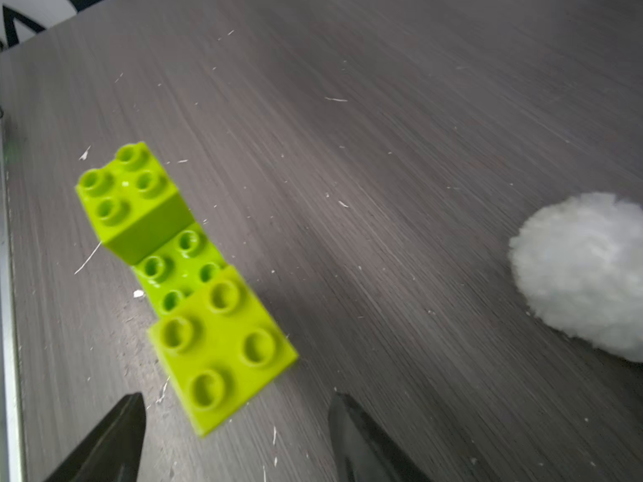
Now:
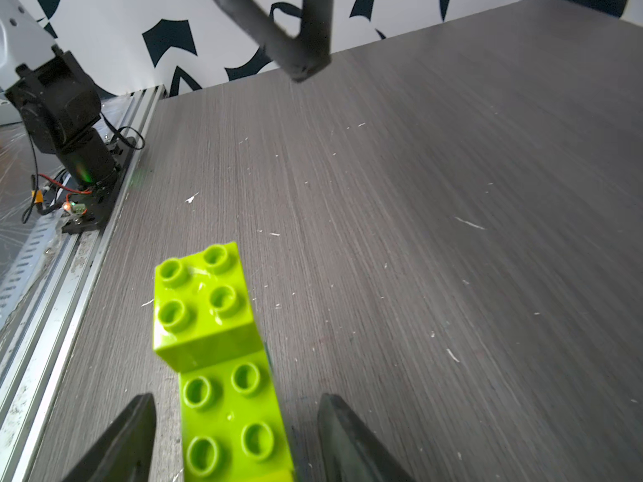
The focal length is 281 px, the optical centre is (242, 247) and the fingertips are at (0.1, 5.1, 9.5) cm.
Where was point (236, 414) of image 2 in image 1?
[189, 271]
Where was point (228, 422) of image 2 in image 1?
[185, 278]
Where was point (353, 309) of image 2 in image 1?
[266, 199]
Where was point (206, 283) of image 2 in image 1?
[128, 181]
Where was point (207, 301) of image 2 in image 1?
[134, 189]
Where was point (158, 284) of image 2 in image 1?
[83, 195]
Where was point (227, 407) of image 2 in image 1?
[180, 269]
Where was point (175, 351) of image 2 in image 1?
[121, 240]
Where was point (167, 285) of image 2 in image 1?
[93, 193]
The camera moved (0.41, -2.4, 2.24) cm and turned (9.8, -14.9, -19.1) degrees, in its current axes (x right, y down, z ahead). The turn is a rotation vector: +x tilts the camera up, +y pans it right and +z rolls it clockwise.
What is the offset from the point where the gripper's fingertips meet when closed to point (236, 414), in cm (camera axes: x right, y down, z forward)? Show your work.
Match in image 1: (189, 271)
Lens distortion: small, but non-square pixels can throw off triangulation
Depth ≈ 8.4 cm
Right of the camera ≈ -0.2 cm
Down from the camera ≈ 4.7 cm
Offset = (right, down, depth) − fingertips = (-0.2, 4.7, 8.4) − (0.1, 5.1, 9.5) = (-0.3, -0.4, -1.1) cm
Would closing now pinch that exact spot? yes
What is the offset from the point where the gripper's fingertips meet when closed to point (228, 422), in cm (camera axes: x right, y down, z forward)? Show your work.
Match in image 1: (185, 278)
Lens distortion: small, but non-square pixels can throw off triangulation
Depth ≈ 8.4 cm
Right of the camera ≈ -0.4 cm
Down from the camera ≈ 4.9 cm
Offset = (right, down, depth) − fingertips = (-0.4, 4.9, 8.4) − (0.1, 5.1, 9.5) = (-0.5, -0.2, -1.1) cm
Would closing now pinch that exact spot? yes
